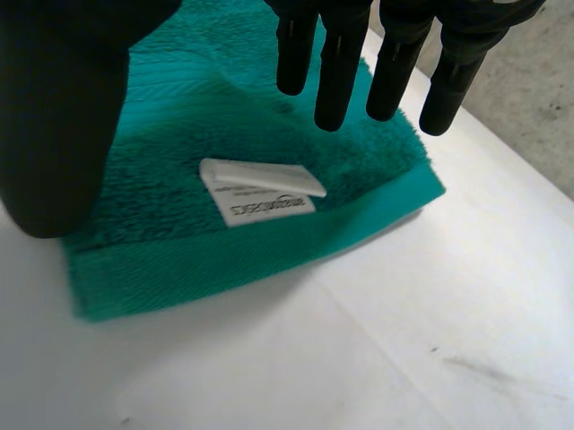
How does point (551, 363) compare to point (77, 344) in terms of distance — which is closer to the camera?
point (77, 344)

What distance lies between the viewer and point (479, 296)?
0.185 metres

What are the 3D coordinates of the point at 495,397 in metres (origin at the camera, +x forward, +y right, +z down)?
(0.143, 0.086, 0.076)

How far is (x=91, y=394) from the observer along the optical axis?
0.256 feet

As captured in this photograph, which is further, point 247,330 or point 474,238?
point 474,238

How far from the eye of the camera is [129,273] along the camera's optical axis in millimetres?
96

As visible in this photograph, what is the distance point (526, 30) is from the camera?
1.634ft

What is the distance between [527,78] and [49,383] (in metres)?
0.644

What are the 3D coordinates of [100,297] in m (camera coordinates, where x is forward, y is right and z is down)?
(0.090, -0.047, 0.022)

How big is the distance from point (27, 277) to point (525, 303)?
244 millimetres

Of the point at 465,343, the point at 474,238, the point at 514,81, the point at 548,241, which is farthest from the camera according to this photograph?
the point at 514,81

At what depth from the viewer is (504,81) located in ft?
1.742

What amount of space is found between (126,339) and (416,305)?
0.385 ft

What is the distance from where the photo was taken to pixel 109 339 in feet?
0.283

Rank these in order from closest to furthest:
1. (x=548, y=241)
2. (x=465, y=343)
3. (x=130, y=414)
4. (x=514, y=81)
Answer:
1. (x=130, y=414)
2. (x=465, y=343)
3. (x=548, y=241)
4. (x=514, y=81)

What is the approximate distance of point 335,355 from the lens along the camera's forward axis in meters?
0.116

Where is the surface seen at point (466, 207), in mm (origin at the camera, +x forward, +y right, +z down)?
(260, 135, -3)

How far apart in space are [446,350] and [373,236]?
57 mm

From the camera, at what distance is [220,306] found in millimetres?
105

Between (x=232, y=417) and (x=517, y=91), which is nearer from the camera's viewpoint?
(x=232, y=417)

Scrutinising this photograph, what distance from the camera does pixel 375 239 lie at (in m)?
0.165

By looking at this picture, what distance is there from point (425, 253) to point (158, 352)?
0.143 meters
